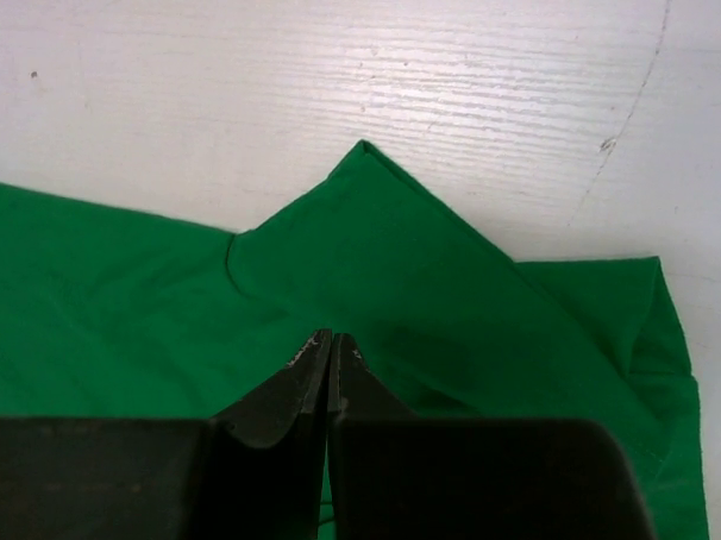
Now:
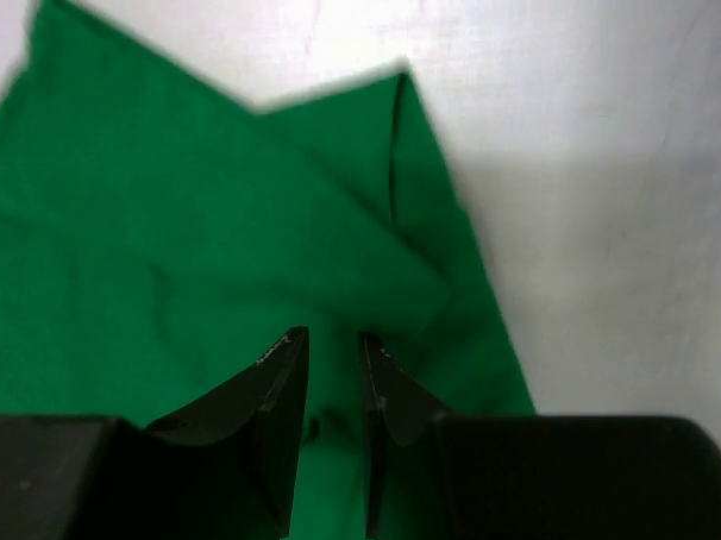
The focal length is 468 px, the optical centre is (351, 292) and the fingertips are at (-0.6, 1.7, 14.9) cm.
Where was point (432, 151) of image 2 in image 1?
[676, 329]
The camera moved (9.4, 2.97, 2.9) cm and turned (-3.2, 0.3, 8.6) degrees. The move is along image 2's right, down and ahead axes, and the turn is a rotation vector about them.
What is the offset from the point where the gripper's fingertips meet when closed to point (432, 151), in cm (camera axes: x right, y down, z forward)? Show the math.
Same point in image 1: (676, 329)
Lens distortion: small
Corrected for the turn = (676, 329) rotated by (3.2, -0.3, -8.6) degrees = (672, 254)
Parallax in x = 672 − 432 = 240 px
Pixels from centre = 672 − 351 = 321 px
Depth = (focal length × move right − pixels from centre × move ahead) ÷ parallax = (468 × 9.4 − 321 × 2.9) ÷ 240 = (4399.2 − 930.9) ÷ 240 = 3468.3 ÷ 240 = 14.5 cm
Right of the camera = (x − centre x) × depth ÷ focal length = (432 − 351) × 14.5 ÷ 468 = 2.5 cm
Down from the camera = (y − centre y) × depth ÷ focal length = (151 − 292) × 14.5 ÷ 468 = -4.4 cm
Offset = (right, down, depth) − fingertips = (2.5, -4.4, 14.5) − (-0.6, 1.7, 14.9) = (3.1, -6.1, -0.4) cm
Between the fingers? no
